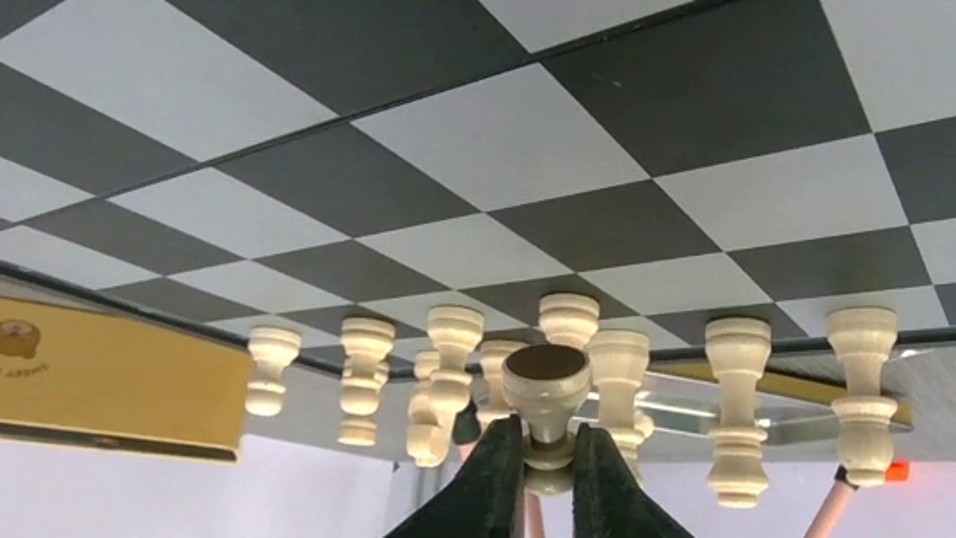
[request] Turning the photo upside down by flipping it top to bottom, on which side would the pale chessmen appear, right or left?
[reply] right
[request] Suppose the pale chessmen moved straight down the image without any sideways drift. Would it end up in the right half of the frame?
[reply] yes
[request] Suppose a toy car drives from the gold tin at <20, 373> straight to the photo's left side. Does it have to cross the middle of the photo?
[reply] no
[request] Suppose a half-photo thumbnail must include the part of the gold tin at <20, 373>. Which half, right or left, should it show?
[reply] left
